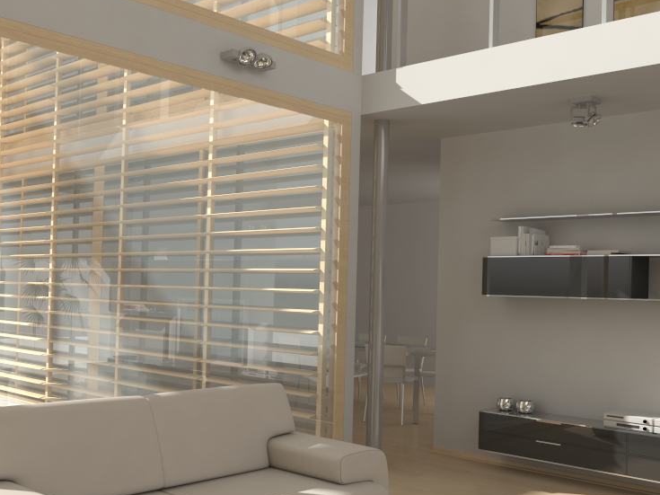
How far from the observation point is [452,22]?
22.6ft

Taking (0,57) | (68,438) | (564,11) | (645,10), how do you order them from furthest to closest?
(564,11) > (645,10) > (0,57) > (68,438)

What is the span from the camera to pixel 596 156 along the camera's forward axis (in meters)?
5.90

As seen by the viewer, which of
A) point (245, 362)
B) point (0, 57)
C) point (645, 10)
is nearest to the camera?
point (0, 57)

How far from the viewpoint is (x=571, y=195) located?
6.02m

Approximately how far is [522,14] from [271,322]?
10.6 ft

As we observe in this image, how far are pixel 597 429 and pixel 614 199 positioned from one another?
167cm

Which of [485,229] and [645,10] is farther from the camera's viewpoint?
[485,229]

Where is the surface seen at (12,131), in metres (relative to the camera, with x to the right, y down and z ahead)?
(-1.62, -0.59, 4.16)

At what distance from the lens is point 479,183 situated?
21.7 ft

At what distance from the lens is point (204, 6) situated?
5.05 meters

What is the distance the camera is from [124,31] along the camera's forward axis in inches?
183

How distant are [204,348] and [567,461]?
270cm

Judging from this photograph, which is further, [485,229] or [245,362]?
[485,229]

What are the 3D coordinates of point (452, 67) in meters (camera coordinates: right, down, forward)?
(0.84, -1.24, 5.52)

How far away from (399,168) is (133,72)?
173 inches

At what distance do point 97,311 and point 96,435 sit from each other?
112cm

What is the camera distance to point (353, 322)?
5986 millimetres

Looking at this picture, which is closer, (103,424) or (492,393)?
(103,424)

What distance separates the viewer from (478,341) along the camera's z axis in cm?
652

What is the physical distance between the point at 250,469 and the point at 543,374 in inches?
115

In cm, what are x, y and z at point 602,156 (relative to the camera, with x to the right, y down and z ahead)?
(202, -67, 586)

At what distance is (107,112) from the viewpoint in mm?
4549
